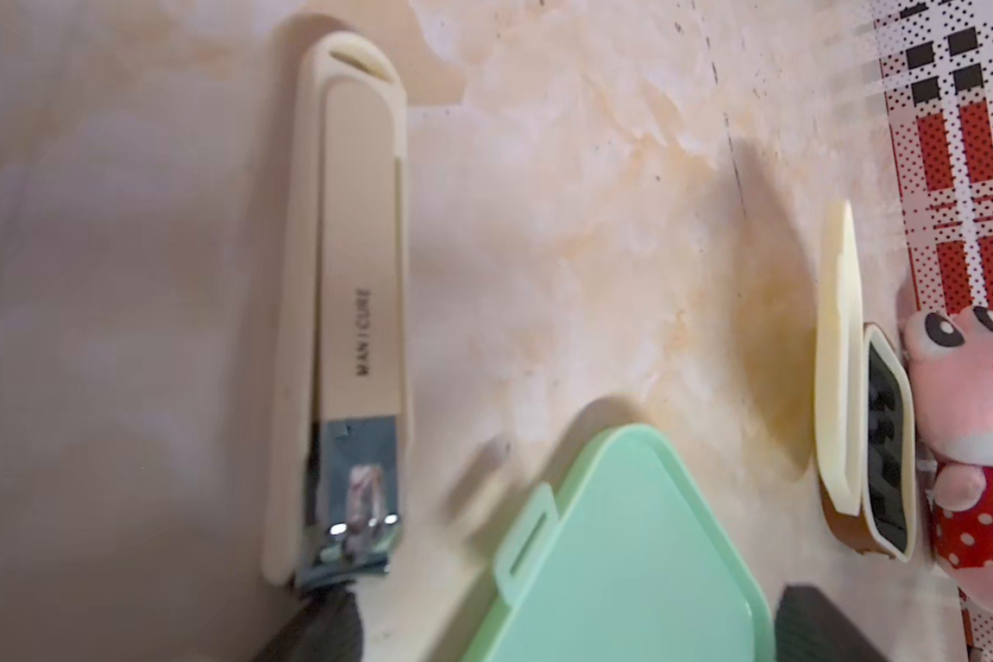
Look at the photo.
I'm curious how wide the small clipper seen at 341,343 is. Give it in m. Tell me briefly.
I'd say 0.020 m.
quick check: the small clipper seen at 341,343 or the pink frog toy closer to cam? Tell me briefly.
The small clipper.
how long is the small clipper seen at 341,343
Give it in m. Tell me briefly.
It comes to about 0.090 m.
